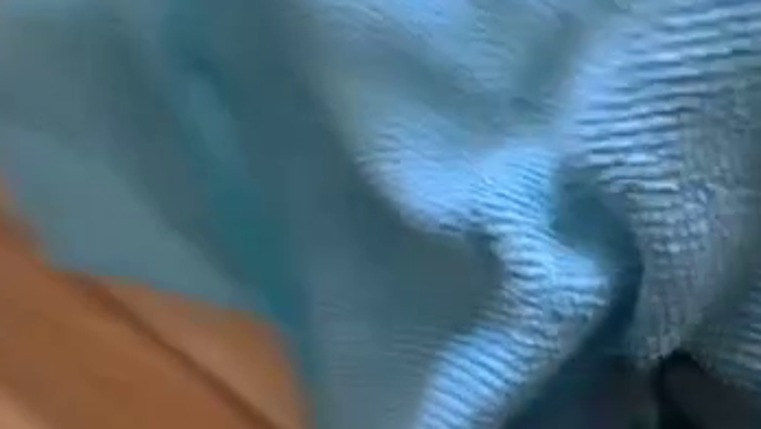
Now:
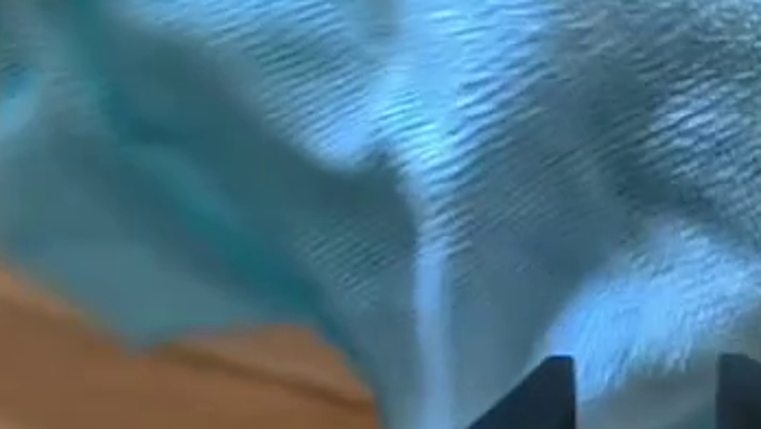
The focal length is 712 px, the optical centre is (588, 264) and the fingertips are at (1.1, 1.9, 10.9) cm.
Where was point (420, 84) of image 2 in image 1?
[544, 176]
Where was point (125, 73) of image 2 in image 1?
out of view
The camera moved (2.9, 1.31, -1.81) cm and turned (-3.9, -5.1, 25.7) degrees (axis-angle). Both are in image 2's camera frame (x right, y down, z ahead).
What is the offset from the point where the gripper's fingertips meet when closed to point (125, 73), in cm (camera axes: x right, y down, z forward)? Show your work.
Match in image 1: out of view, so can't triangulate
Depth by eye ≈ 14.1 cm
Right of the camera = (x - centre x) · depth / focal length = (125 - 588) · 14.1 / 712 = -9.2 cm
Down from the camera = (y - centre y) · depth / focal length = (73 - 264) · 14.1 / 712 = -3.8 cm
Offset = (right, down, depth) - fingertips = (-9.2, -3.8, 14.1) - (1.1, 1.9, 10.9) = (-10.3, -5.7, 3.2) cm
Is that point where the fingertips would close? no
